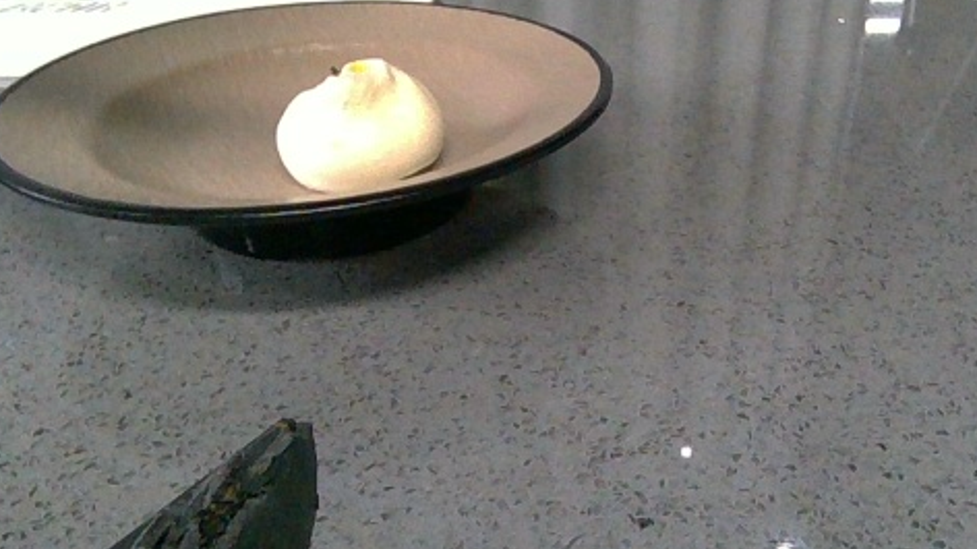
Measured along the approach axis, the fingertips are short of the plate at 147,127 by 23.8 cm.
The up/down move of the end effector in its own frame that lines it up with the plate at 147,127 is 5.0 cm down.
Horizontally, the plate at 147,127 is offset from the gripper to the left.
